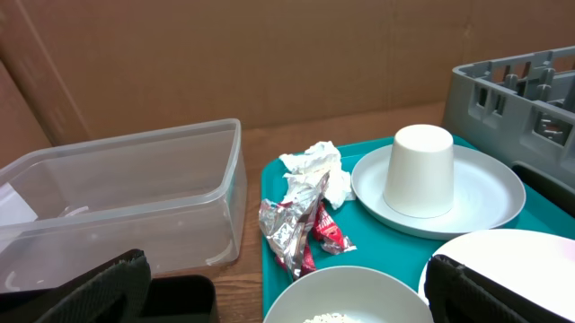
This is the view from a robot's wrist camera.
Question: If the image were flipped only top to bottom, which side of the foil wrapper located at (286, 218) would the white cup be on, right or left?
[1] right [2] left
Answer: [1] right

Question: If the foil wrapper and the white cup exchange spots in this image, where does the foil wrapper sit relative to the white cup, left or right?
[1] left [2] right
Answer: [2] right

